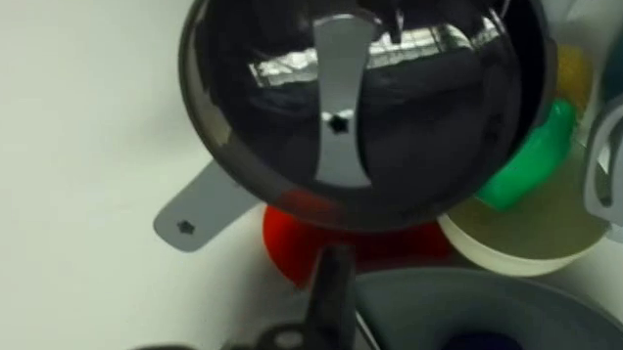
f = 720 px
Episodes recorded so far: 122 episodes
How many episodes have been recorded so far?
A total of 122 episodes have been recorded so far.
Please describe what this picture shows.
The picture shows a round, dark, glossy piece of cookware with grey handles on a white surface, surrounded by a red object, a pale bowl holding a green item, and a grey rounded object, with part of a dark gripper visible at the bottom edge.
How far is point (116, 248) to the lid at pixel (411, 102)? Answer in cm. Number only.
23.0
How far from the camera would you say the lid at pixel (411, 102) is? Answer in cm. Number only.
22.4
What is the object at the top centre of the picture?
It is a round, dark, glossy piece of cookware with grey handles.
Find the distance between point (120, 278) and the camera. Answer in cm. Number only.
41.1
